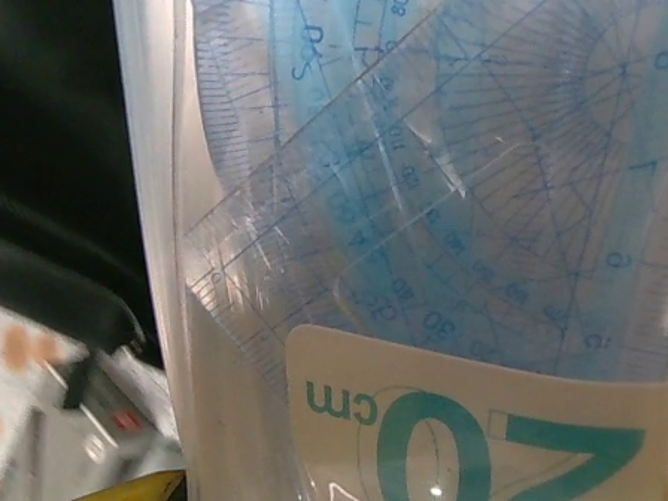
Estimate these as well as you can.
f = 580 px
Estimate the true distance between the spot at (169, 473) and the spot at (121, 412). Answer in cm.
32.4 centimetres

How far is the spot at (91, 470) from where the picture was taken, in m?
0.368 metres

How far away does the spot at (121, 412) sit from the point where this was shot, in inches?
15.2 inches

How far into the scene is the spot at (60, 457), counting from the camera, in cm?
38.5 centimetres

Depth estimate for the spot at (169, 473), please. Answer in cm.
9.0 centimetres

